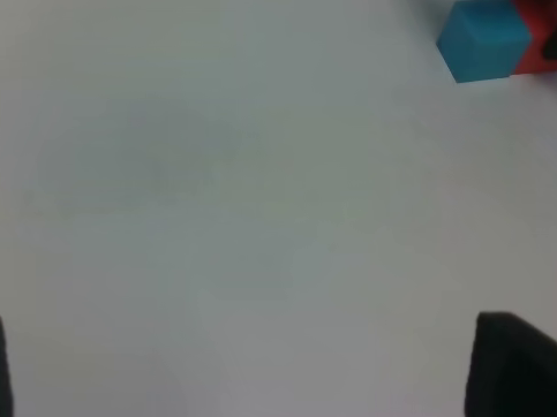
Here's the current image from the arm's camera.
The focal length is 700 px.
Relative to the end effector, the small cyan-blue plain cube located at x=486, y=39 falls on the right.
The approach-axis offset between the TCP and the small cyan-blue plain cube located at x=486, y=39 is 33.5 centimeters.
